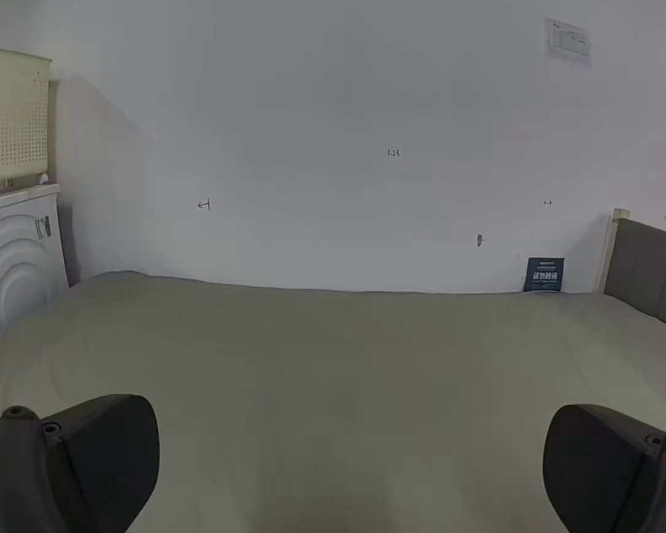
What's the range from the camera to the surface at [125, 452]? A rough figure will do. approximately 72 millimeters
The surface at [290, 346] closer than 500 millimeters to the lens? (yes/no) no
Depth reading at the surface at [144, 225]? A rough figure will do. approximately 1155 millimeters
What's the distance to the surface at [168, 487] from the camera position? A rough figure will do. approximately 396 millimeters
